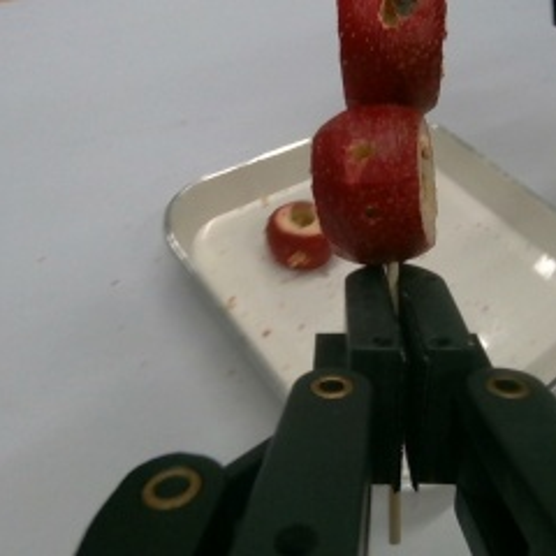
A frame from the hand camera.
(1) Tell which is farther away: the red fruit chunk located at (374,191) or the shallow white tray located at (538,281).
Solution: the shallow white tray
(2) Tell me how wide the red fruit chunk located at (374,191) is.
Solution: about 21 mm
